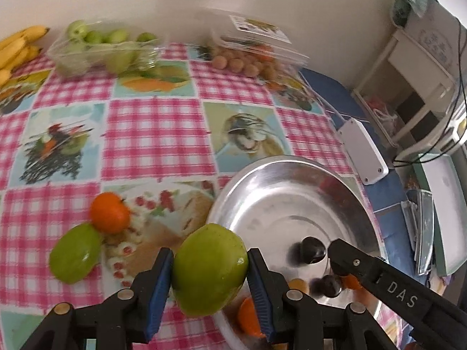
Hey, how wide's the green fruit seen at 210,262 in centimeters? A rough figure will do. Digits only. 4
How far is the green fruit seen at 210,262 away from the bowl seen at 279,201 in centimeters? A rough figure will do. Digits only. 16
depth from camera for the green fruit seen at 210,262
Give it in centimeters. A rough figure will do. Digits only. 10
